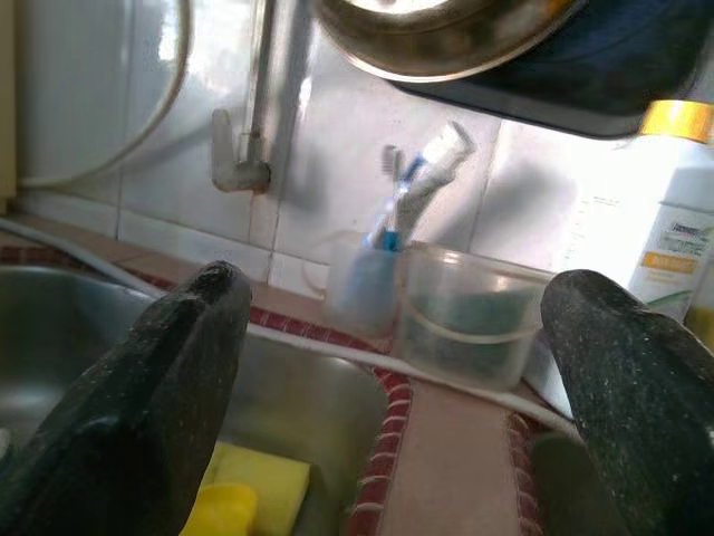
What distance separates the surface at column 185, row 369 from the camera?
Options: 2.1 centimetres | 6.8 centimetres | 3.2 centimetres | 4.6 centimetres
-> 6.8 centimetres
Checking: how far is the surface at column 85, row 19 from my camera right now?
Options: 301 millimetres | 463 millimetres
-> 463 millimetres
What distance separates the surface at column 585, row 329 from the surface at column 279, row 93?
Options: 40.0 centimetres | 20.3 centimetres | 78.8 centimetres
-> 40.0 centimetres
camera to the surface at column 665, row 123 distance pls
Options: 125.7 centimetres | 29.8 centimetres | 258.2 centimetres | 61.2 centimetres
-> 29.8 centimetres
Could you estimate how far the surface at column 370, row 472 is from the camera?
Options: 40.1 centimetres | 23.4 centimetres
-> 23.4 centimetres
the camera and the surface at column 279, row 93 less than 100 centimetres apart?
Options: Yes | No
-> Yes
